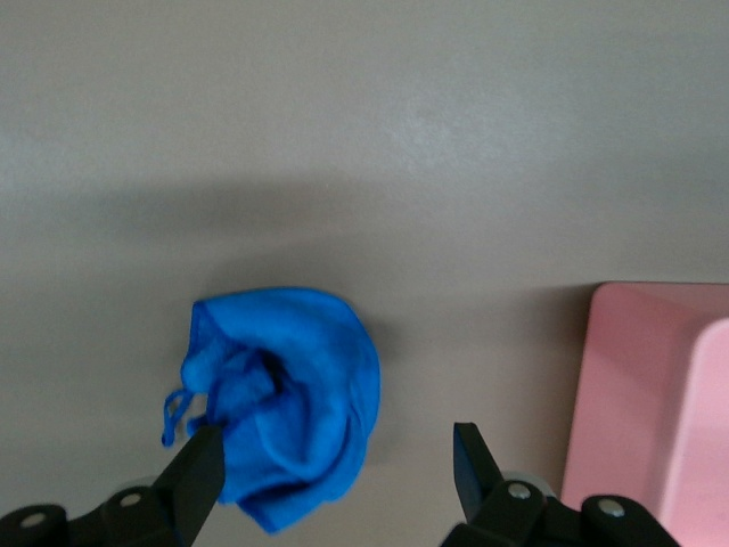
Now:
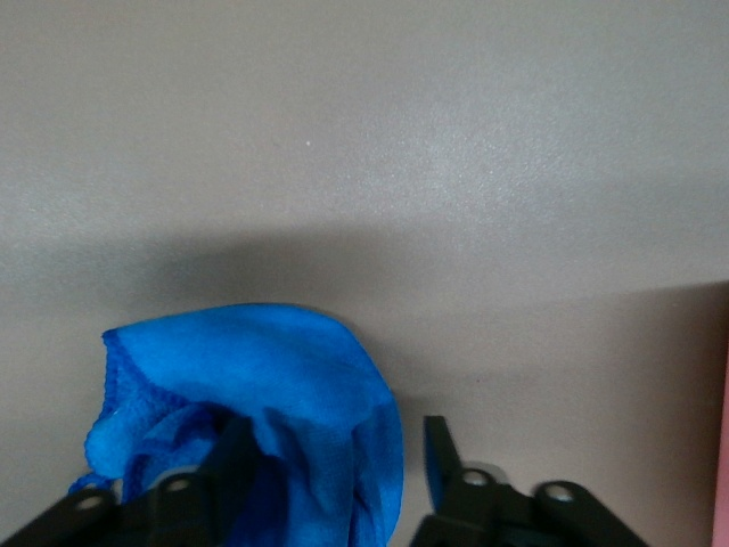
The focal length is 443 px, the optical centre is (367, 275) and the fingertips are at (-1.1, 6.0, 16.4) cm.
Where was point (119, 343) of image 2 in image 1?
[206, 310]
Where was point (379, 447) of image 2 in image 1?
[366, 378]
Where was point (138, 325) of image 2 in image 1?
[217, 299]
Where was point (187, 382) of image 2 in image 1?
[248, 336]
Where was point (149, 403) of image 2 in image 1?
[223, 347]
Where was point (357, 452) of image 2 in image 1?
[353, 381]
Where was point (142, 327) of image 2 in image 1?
[220, 300]
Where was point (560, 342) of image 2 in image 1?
[483, 318]
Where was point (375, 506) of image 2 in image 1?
[361, 413]
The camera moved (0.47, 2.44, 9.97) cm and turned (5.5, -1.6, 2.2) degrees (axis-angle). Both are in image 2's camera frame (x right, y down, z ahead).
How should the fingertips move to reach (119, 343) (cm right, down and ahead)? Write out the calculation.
Same point in image 1: (206, 310)
Lens distortion: small
With the camera's turn undone = (206, 310) rotated by (-5.5, 1.6, -2.2) degrees = (220, 359)
Parallax in x = 220 − 119 = 101 px
Pixels from centre = 220 − 367 = -147 px
Depth = (focal length × move right − pixels from centre × move ahead) / parallax = (443 × 0.47 − (-147) × 9.97) / 101 = (208.21 − (-1465.59)) / 101 = 1673.8 / 101 = 16.6 cm
Right of the camera = (x − centre x) × depth / focal length = (119 − 367) × 16.6 / 443 = -9.3 cm
Down from the camera = (y − centre y) × depth / focal length = (343 − 275) × 16.6 / 443 = 2.5 cm
From the fingertips = (right, down, depth) − fingertips = (-9.3, 2.5, 16.6) − (-1.1, 6.0, 16.4) = (-8.2, -3.5, 0.2) cm
Would closing now pinch that exact spot? no
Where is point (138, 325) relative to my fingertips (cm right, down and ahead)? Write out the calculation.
Same point in image 1: (217, 299)
Lens distortion: small
With the camera's turn undone = (217, 299) rotated by (-5.5, 1.6, -2.2) degrees = (231, 347)
Parallax in x = 231 − 138 = 93 px
Pixels from centre = 231 − 367 = -136 px
Depth = (focal length × move right − pixels from centre × move ahead) / parallax = (443 × 0.47 − (-136) × 9.97) / 93 = (208.21 − (-1355.92)) / 93 = 1564.13 / 93 = 16.8 cm
Right of the camera = (x − centre x) × depth / focal length = (138 − 367) × 16.8 / 443 = -8.7 cm
Down from the camera = (y − centre y) × depth / focal length = (325 − 275) × 16.8 / 443 = 1.9 cm
From the fingertips = (right, down, depth) − fingertips = (-8.7, 1.9, 16.8) − (-1.1, 6.0, 16.4) = (-7.6, -4.1, 0.4) cm
Would closing now pinch that exact spot? no
